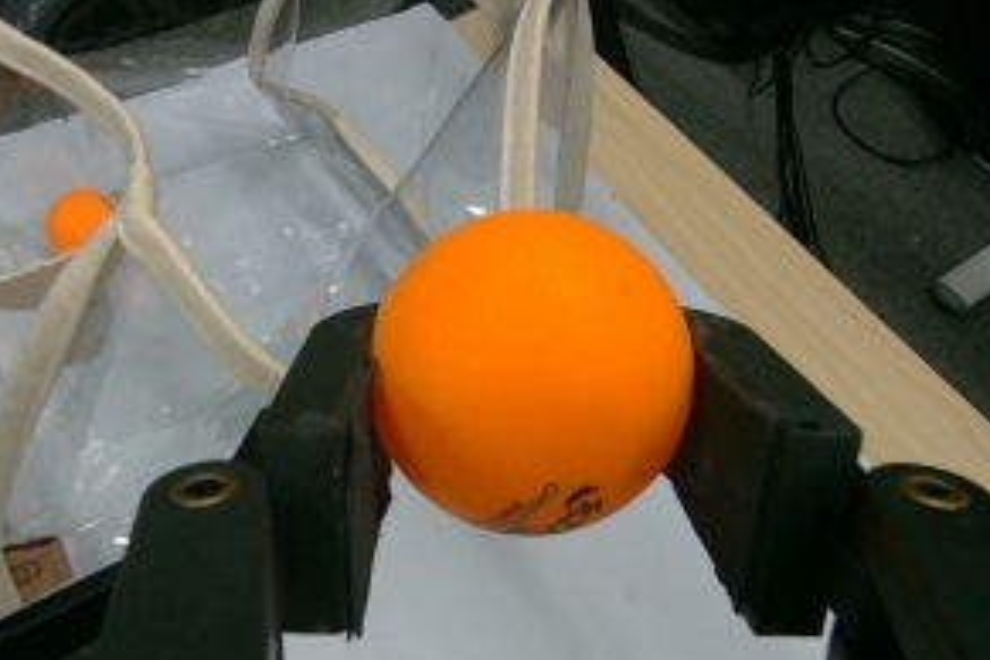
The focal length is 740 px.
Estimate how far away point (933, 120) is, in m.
1.525
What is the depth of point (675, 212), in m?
0.463
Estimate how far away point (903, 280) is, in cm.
128.9
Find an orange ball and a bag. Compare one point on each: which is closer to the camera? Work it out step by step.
Orange ball: pixel (83, 209), depth ≈ 34.6 cm
Bag: pixel (294, 134), depth ≈ 43.1 cm
Comparison: 34.6 < 43.1
Closer: orange ball
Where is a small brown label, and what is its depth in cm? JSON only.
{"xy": [39, 563], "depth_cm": 25.6}
